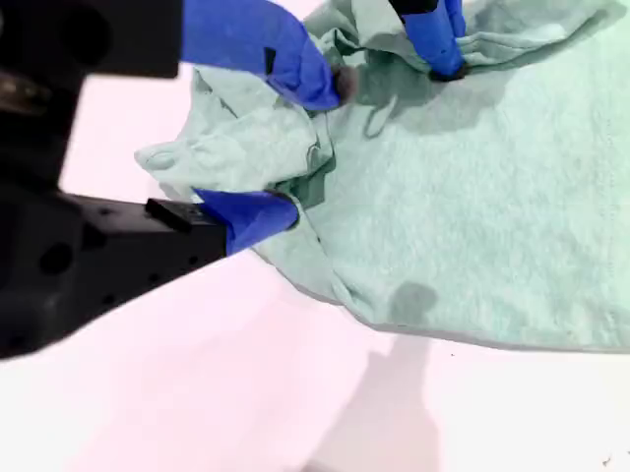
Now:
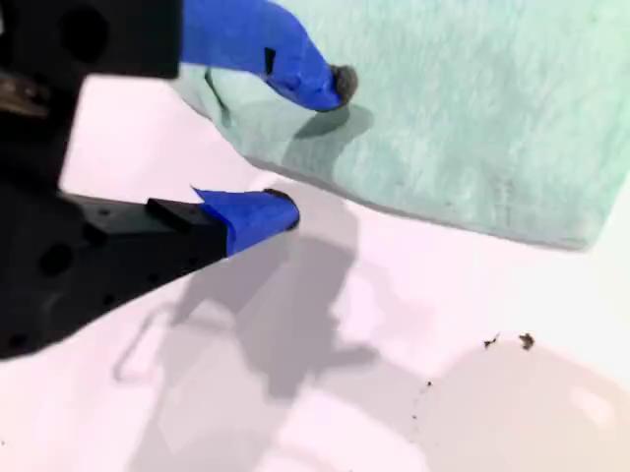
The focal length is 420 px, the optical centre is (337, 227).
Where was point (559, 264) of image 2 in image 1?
out of view
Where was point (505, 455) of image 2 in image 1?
out of view
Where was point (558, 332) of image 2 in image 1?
out of view
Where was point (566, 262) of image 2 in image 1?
out of view
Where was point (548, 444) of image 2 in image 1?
out of view
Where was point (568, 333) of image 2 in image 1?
out of view
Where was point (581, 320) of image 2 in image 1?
out of view
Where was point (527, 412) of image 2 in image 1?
out of view
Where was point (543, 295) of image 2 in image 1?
out of view
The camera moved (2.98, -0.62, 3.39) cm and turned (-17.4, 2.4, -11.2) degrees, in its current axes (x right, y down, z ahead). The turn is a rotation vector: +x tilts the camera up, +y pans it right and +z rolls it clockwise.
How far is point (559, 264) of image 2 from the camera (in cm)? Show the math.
In image 1: out of view, so can't triangulate
Depth ≈ 11.2 cm
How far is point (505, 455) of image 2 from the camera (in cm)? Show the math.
In image 1: out of view, so can't triangulate
Depth ≈ 10.7 cm
